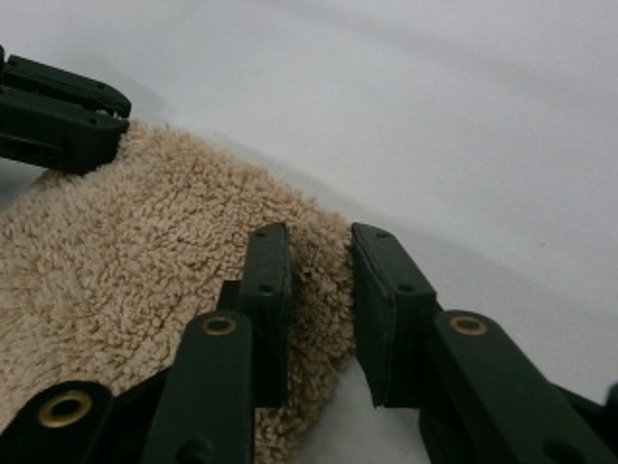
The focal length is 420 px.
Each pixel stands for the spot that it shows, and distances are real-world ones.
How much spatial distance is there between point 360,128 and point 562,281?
0.237ft

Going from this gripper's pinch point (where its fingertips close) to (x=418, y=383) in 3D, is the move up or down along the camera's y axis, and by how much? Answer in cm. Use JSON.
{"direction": "down", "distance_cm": 2.0}

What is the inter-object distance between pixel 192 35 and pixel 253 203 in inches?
4.47

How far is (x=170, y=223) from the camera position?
0.108m

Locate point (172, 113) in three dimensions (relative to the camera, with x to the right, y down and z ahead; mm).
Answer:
(-54, -47, 162)

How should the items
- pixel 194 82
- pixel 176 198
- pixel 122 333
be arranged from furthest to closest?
pixel 194 82
pixel 176 198
pixel 122 333

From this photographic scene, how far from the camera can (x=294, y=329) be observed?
93 millimetres

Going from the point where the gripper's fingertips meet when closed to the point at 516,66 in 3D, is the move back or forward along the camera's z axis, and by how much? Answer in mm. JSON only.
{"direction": "forward", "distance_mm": 22}

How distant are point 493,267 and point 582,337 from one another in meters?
0.024

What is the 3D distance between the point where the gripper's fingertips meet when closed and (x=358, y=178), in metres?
0.031

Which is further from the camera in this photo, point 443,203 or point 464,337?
point 443,203

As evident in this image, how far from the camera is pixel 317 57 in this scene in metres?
0.157

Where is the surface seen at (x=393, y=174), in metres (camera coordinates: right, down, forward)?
(0.025, -0.017, 0.128)

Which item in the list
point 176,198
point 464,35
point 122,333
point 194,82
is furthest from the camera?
point 194,82

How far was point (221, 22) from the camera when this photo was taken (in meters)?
0.181

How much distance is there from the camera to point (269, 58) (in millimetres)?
163

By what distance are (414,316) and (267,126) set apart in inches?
3.82

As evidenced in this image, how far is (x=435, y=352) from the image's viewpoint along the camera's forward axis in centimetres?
6.7

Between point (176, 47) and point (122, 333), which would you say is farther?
point (176, 47)

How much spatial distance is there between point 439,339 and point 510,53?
111 mm

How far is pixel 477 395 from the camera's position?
0.181 ft

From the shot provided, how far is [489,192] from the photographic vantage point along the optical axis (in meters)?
0.119

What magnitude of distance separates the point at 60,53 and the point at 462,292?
0.215 meters

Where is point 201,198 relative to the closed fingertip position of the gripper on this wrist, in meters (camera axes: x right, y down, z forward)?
(-0.031, -0.016, 0.000)

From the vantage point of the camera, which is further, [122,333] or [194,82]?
[194,82]

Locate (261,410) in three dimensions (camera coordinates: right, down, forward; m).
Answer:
(-0.010, 0.037, 0.085)

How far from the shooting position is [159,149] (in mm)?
129
